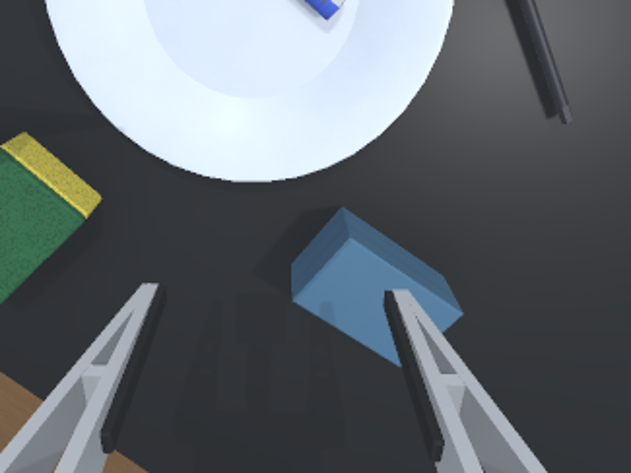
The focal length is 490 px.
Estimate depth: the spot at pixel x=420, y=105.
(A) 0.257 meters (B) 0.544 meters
(A)
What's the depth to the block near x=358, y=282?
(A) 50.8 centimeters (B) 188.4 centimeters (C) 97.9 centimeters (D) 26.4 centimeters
(D)
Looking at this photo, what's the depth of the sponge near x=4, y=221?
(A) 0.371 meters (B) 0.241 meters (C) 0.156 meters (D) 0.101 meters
(B)
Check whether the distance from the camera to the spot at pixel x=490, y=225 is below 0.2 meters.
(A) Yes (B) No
(B)
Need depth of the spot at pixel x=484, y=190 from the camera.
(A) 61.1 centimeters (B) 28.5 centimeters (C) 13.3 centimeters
(B)
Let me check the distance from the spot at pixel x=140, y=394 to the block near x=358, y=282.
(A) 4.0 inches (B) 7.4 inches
(B)
